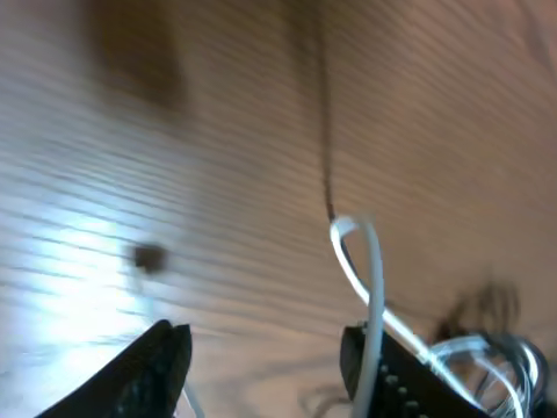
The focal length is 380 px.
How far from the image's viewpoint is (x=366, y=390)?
3.30 inches

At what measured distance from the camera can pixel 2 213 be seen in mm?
125

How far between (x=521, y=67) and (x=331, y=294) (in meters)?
0.142

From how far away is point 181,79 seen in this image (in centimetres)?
12.8

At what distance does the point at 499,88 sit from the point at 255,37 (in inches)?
4.82

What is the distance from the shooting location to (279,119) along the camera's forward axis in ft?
0.480

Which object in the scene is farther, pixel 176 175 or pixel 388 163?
pixel 388 163

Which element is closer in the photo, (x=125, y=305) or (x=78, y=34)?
(x=78, y=34)

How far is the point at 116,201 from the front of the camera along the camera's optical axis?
0.138 m

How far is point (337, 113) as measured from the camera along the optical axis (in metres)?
0.154

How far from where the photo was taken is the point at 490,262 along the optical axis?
24.0 cm

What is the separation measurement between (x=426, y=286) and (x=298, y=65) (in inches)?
6.08

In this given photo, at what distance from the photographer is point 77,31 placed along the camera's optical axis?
0.364 ft

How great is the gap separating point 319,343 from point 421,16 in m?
0.169

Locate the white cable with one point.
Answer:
[369, 288]

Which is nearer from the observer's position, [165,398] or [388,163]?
[165,398]

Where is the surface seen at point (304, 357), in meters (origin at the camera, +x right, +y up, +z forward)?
(0.015, -0.085, 0.216)

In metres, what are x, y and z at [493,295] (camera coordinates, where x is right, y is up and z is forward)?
(0.146, -0.059, 0.259)
